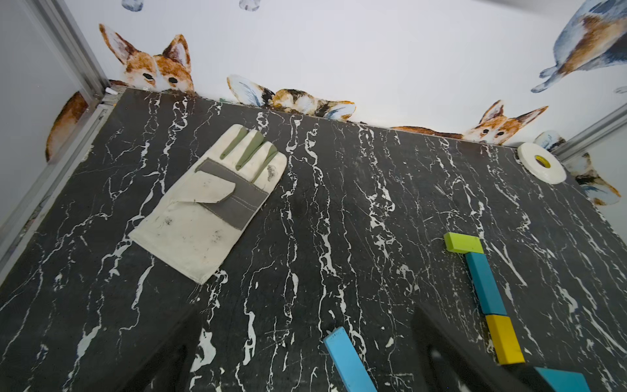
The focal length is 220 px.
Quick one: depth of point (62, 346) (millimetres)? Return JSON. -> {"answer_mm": 233}
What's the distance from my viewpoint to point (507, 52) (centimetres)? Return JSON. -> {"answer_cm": 42.5}
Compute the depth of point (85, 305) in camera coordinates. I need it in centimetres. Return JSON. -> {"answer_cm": 25.3}
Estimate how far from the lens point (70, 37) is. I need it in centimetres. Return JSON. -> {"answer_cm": 37.4}
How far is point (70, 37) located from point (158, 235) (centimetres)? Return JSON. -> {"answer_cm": 37.0}
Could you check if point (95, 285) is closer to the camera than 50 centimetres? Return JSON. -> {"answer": true}
